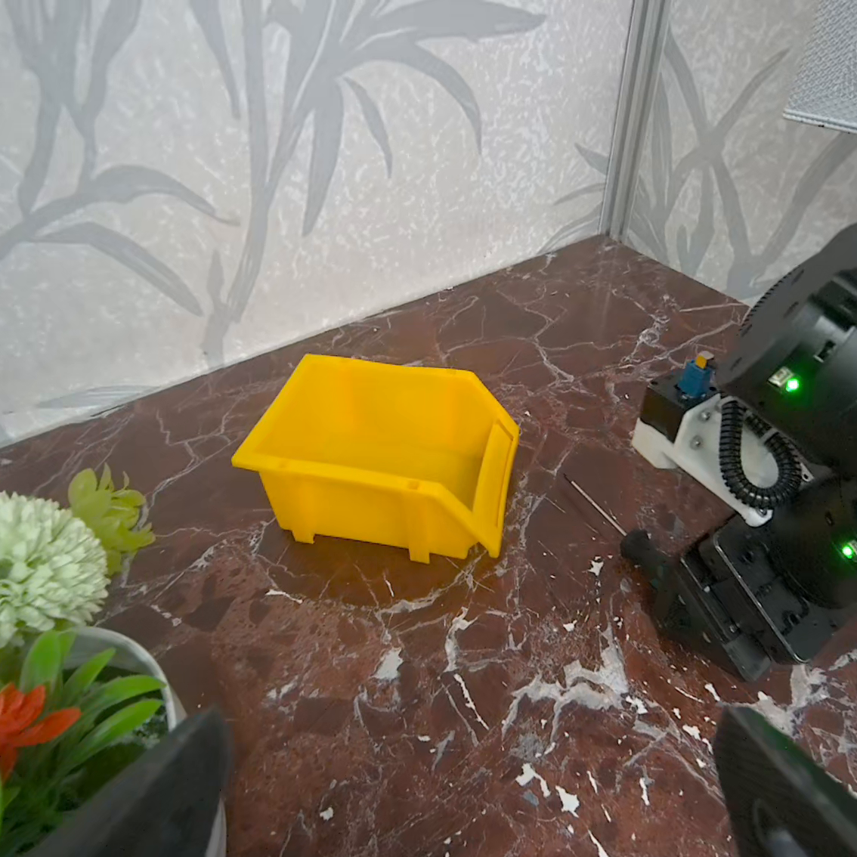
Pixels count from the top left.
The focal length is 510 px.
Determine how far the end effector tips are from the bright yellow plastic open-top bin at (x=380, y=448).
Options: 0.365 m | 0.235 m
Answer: 0.365 m
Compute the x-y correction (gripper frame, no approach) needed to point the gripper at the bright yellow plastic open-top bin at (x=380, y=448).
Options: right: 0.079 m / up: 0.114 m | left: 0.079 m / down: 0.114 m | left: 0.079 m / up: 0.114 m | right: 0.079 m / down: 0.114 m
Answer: left: 0.079 m / down: 0.114 m
